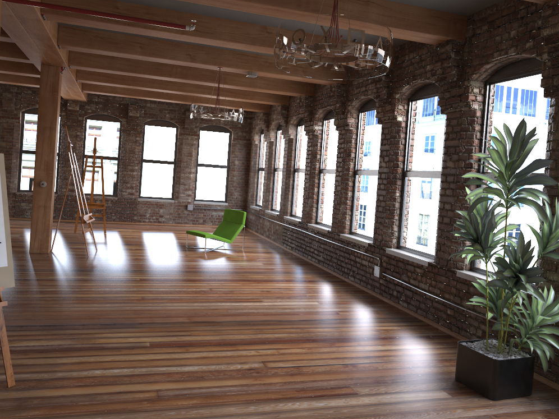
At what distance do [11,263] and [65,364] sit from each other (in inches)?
35.6

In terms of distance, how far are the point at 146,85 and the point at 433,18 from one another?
6.42 meters

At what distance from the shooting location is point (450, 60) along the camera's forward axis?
5200 mm

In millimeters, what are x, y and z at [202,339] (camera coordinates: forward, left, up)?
(4629, 709, -1189)

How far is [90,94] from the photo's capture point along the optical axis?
12622mm

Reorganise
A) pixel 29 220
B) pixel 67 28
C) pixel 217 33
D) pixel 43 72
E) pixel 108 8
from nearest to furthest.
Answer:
pixel 108 8
pixel 217 33
pixel 67 28
pixel 43 72
pixel 29 220

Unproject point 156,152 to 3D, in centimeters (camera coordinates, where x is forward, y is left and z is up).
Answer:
(1348, 334, 155)

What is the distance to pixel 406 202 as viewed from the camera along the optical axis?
6.57 metres

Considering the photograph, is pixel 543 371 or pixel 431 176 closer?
pixel 543 371

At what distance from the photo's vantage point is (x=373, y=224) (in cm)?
741

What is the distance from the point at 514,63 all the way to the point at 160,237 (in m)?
8.24

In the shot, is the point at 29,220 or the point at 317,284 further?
the point at 29,220

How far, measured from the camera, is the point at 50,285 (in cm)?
618

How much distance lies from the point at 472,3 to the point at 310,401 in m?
4.00

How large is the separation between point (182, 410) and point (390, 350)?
7.22 ft

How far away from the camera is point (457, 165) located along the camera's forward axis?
5337 mm

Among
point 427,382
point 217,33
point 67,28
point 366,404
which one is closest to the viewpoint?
point 366,404

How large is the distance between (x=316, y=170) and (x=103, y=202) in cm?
498

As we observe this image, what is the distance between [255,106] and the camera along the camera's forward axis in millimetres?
12063

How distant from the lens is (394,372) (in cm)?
417

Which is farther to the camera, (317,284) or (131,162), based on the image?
(131,162)

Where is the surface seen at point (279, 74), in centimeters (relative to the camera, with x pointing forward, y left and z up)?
(765, 0, 211)

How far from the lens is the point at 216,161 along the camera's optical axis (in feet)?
45.9
